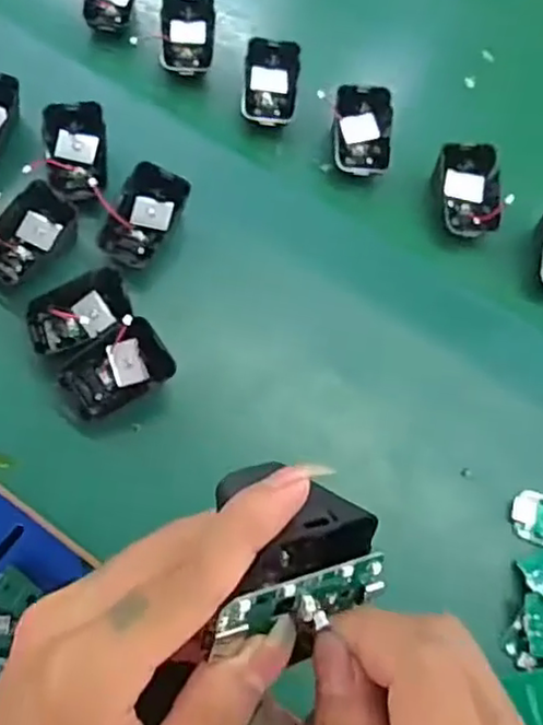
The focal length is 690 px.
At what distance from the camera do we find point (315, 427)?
0.48 metres

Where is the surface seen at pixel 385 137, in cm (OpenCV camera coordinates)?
(8.6, -17.4, 53.3)

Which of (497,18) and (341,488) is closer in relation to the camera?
(341,488)

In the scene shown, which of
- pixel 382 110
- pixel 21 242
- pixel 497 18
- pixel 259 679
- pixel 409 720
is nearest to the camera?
pixel 409 720

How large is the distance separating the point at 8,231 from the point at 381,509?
0.31m

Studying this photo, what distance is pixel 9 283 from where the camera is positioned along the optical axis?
444mm

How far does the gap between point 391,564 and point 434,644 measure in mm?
258

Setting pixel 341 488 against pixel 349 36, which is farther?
pixel 349 36

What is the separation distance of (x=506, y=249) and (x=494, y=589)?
24.9cm

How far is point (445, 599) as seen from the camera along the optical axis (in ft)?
1.44

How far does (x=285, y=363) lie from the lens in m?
0.49

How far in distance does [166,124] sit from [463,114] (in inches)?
20.97

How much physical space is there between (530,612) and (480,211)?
0.27 m

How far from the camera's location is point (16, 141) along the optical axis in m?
0.51

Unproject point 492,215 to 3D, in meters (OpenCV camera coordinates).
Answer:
(0.159, -0.108, 0.519)

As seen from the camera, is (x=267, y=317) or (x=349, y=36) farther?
(x=349, y=36)

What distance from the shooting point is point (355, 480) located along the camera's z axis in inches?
18.48

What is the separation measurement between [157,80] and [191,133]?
0.07m

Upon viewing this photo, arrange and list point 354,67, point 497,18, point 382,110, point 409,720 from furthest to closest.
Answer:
1. point 354,67
2. point 497,18
3. point 382,110
4. point 409,720

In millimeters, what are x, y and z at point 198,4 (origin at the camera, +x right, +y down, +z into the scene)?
(-60, -293, 543)

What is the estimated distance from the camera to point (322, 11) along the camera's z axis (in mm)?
906

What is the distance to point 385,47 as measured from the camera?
0.93 meters

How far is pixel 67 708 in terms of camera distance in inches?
7.20
